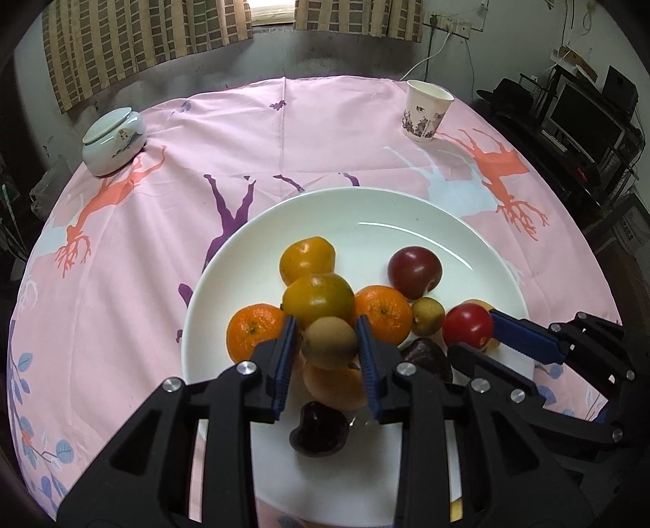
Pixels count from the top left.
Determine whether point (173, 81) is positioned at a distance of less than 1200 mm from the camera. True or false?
true
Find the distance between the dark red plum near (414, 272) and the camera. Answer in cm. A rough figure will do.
16
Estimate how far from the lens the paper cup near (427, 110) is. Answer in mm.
283
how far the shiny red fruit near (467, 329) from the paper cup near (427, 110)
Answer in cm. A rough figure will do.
30
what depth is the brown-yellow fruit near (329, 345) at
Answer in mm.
103
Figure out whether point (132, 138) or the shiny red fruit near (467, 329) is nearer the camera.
shiny red fruit near (467, 329)
